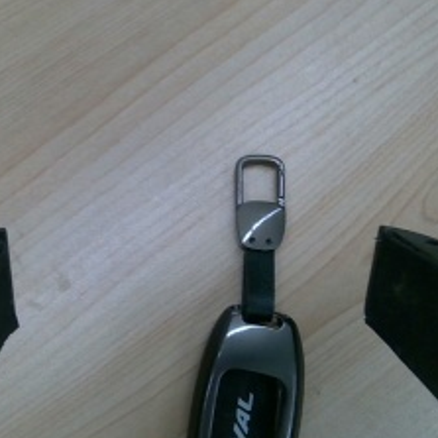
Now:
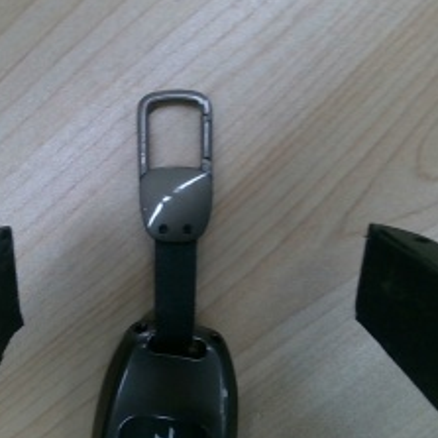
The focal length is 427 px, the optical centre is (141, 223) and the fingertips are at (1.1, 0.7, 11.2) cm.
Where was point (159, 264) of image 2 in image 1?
[247, 267]
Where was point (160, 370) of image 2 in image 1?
[250, 335]
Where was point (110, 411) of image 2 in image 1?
[212, 366]
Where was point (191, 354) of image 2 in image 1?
[272, 325]
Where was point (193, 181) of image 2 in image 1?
[272, 211]
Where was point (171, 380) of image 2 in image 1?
[258, 343]
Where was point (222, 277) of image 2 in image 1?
[290, 282]
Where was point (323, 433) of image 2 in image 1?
[368, 410]
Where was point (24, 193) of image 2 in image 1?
[154, 216]
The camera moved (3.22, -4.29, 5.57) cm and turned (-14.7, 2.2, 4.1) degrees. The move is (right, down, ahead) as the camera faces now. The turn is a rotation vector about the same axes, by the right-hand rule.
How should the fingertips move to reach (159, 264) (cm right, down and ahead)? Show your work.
In image 1: (247, 267)
Lens distortion: small
With the camera's turn undone = (247, 267) rotated by (14.7, -2.2, -4.1) degrees = (229, 150)
Parallax in y = 150 − 264 = -114 px
Pixels from centre = 150 − 223 = -73 px
Depth = (focal length × move down − pixels from centre × move ahead) / parallax = (427 × (-4.29) − (-73) × 5.57) / (-114) = (-1831.83 − (-406.61)) / (-114) = -1425.22 / (-114) = 12.5 cm
Right of the camera = (x − centre x) × depth / focal length = (159 − 141) × 12.5 / 427 = 0.5 cm
Down from the camera = (y − centre y) × depth / focal length = (264 − 223) × 12.5 / 427 = 1.2 cm
Offset = (right, down, depth) − fingertips = (0.5, 1.2, 12.5) − (1.1, 0.7, 11.2) = (-0.6, 0.5, 1.3) cm
Between the fingers? maybe
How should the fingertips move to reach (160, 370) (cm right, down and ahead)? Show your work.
In image 1: (250, 335)
Lens distortion: small
With the camera's turn undone = (250, 335) rotated by (14.7, -2.2, -4.1) degrees = (233, 215)
Parallax in y = 215 − 370 = -155 px
Pixels from centre = 215 − 223 = -8 px
Depth = (focal length × move down − pixels from centre × move ahead) / parallax = (427 × (-4.29) − (-8) × 5.57) / (-155) = (-1831.83 − (-44.56)) / (-155) = -1787.27 / (-155) = 11.5 cm
Right of the camera = (x − centre x) × depth / focal length = (160 − 141) × 11.5 / 427 = 0.5 cm
Down from the camera = (y − centre y) × depth / focal length = (370 − 223) × 11.5 / 427 = 4.0 cm
Offset = (right, down, depth) − fingertips = (0.5, 4.0, 11.5) − (1.1, 0.7, 11.2) = (-0.6, 3.3, 0.3) cm
Between the fingers? no
